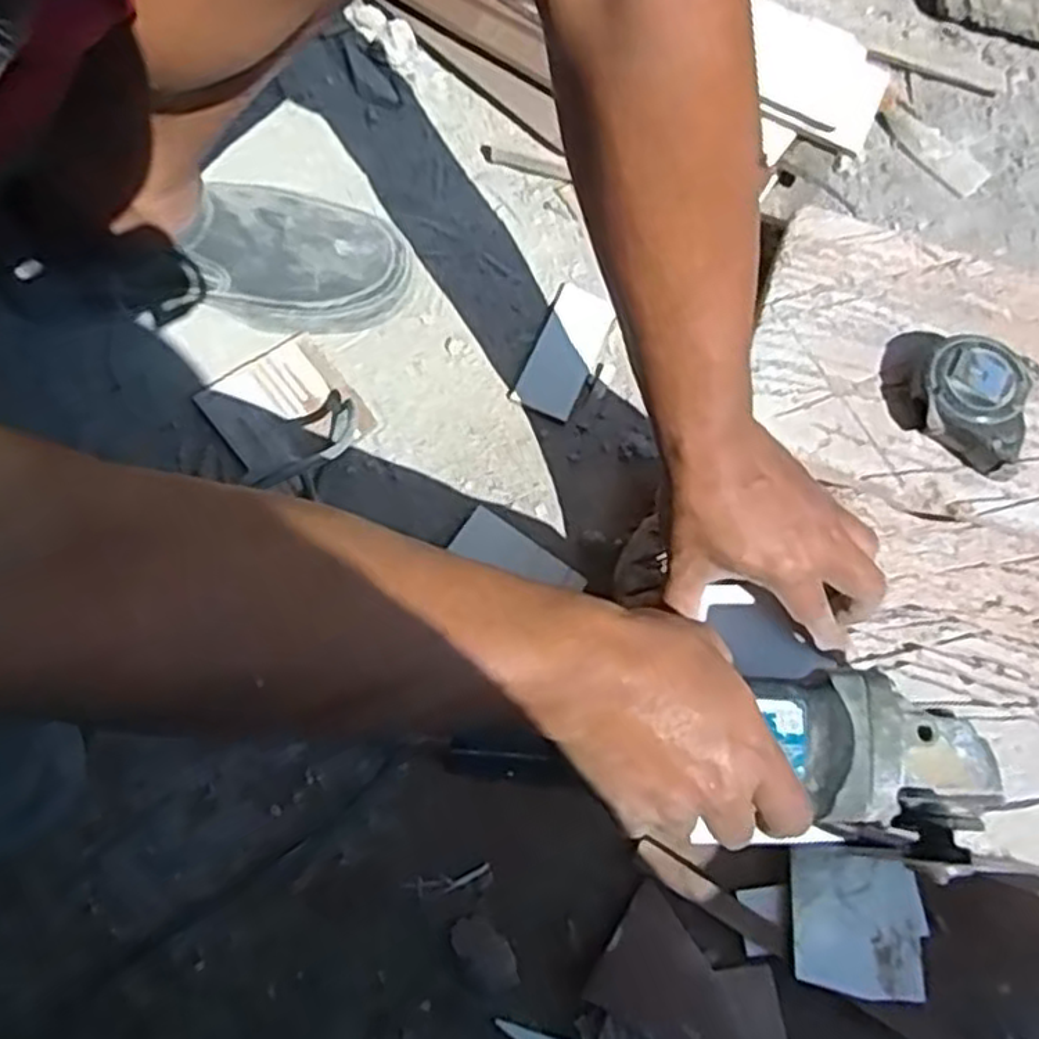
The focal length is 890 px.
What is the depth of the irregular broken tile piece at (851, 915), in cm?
52.3
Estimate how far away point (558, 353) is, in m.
0.664
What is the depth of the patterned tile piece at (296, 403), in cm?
61.5
